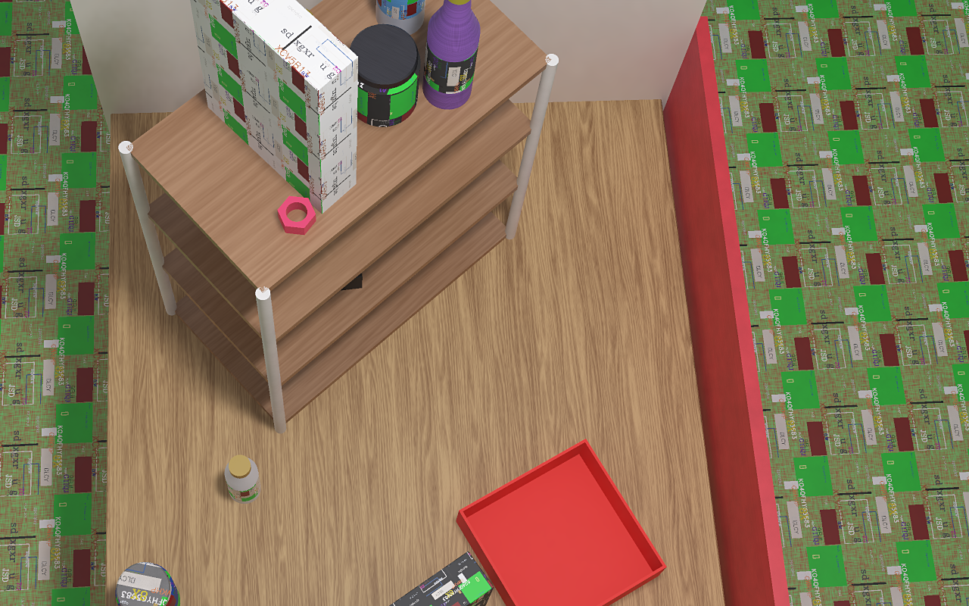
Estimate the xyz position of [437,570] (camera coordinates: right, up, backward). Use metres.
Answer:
(-0.067, -0.381, -2.277)

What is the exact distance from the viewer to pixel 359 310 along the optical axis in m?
2.208

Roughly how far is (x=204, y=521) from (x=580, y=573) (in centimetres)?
54.2

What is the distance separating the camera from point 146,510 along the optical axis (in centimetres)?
227.4

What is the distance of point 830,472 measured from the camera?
304.6 cm

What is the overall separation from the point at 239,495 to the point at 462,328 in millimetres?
422

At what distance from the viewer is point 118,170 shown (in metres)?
2.459

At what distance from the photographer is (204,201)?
186.5cm

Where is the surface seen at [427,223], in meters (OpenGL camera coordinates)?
(-0.081, 0.112, -2.263)

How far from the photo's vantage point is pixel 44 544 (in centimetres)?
287.6

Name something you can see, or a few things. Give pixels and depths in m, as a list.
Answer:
- nut (295, 205): 1.861 m
- jar (386, 74): 1.824 m

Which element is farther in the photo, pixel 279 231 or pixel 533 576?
pixel 533 576

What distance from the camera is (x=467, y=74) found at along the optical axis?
1.869 meters

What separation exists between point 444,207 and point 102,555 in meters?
1.054

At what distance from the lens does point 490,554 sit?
228.9cm

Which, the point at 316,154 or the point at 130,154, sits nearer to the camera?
the point at 316,154

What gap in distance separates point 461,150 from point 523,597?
0.645m

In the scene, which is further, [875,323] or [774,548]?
[875,323]
